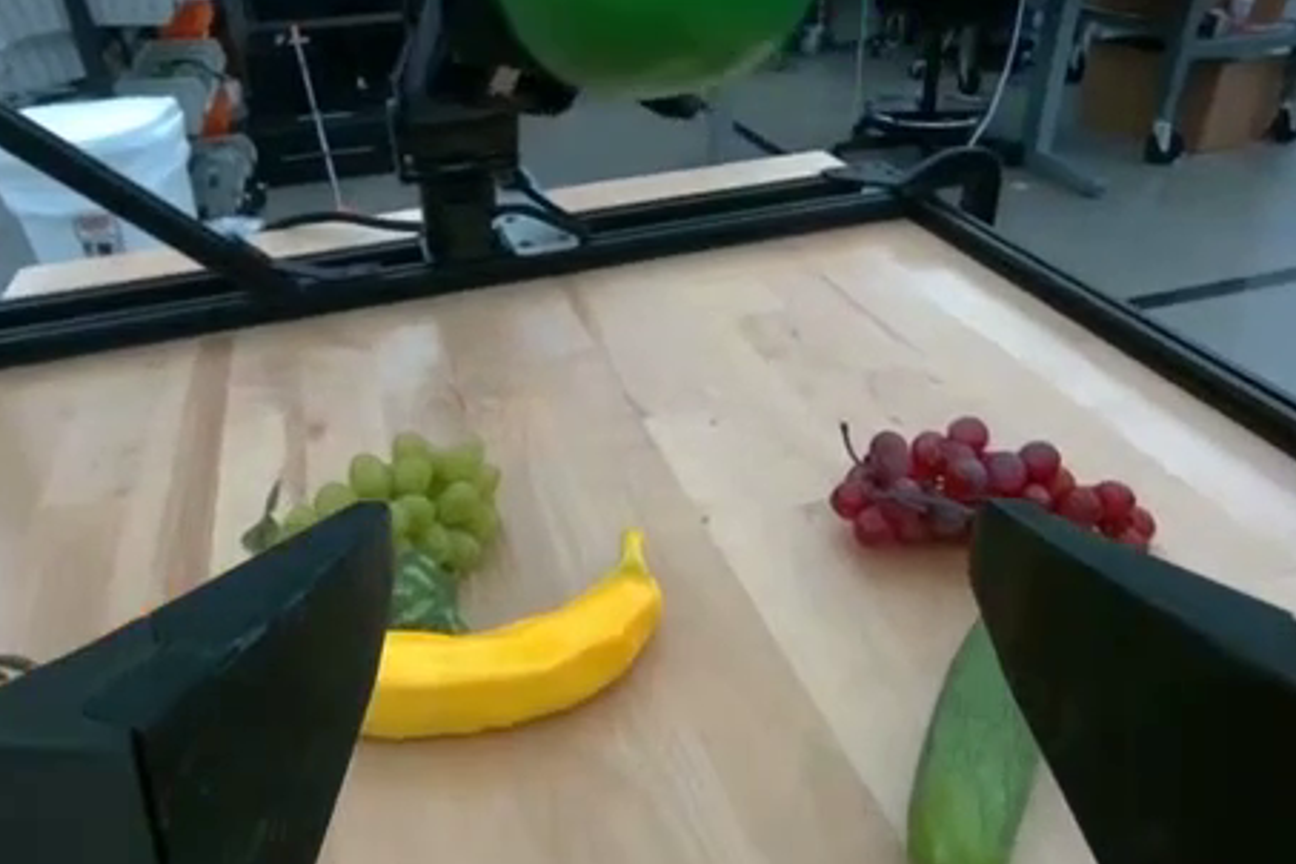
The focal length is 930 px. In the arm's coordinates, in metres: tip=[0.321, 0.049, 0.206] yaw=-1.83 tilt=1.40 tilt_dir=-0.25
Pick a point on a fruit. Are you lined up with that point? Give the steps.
Fruit: pixel (977, 762)
Spot straight below the gripper: below the image
Error right in the image ≈ 0.098 m
Error up in the image ≈ 0.104 m
Image right, in the arm's axes = (cos(yaw), sin(yaw)) = (cos(-1.83), sin(-1.83)) = (-0.256, -0.967)
Image up, in the arm's axes = (-sin(yaw), cos(yaw)) = (0.967, -0.256)
Move = error right × image right + error up × image up = 0.098 × (-0.256, -0.967) + 0.104 × (0.967, -0.256) = (0.075, -0.121) m
Goal = tip + move = (0.321, 0.049) + (0.075, -0.121) = (0.396, -0.072) m
Length of the move = √(0.075² + (-0.121)²) = 0.142 m
Lined up (within 0.02 m)? 0.142 ≥ 0.02, so no
